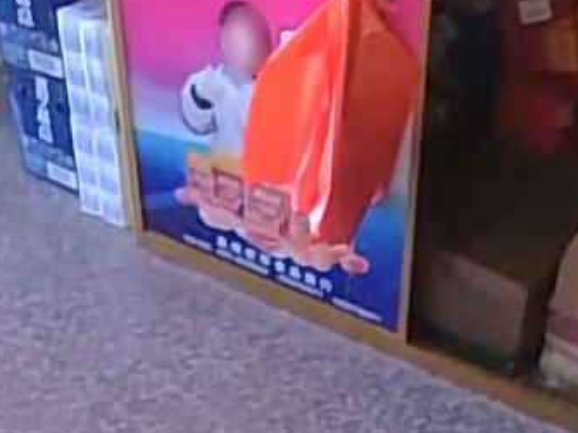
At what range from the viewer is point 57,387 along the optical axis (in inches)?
63.76

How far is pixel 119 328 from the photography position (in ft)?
5.732

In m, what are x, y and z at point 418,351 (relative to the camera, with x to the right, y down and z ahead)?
(0.210, 0.219, 1.661)

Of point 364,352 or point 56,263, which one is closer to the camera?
point 364,352

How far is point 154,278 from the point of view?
1.895m

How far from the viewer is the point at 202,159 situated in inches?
70.42

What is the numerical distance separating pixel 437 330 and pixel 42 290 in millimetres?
701

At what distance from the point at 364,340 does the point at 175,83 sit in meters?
0.531

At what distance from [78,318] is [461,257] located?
0.658 meters

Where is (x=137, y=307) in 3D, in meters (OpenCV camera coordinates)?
(-0.265, 0.160, 1.804)

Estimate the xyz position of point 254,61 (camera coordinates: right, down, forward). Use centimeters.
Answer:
(-5.6, -25.3, 169.1)

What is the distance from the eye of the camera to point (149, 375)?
1647 millimetres

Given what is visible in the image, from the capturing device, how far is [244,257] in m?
1.836

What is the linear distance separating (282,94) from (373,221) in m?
0.290

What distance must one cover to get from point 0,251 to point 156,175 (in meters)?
0.334

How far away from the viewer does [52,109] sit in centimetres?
209.5

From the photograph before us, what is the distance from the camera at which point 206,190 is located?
182.3cm

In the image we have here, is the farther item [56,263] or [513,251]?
[56,263]

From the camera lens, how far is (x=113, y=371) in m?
1.649

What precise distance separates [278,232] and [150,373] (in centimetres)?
31.3
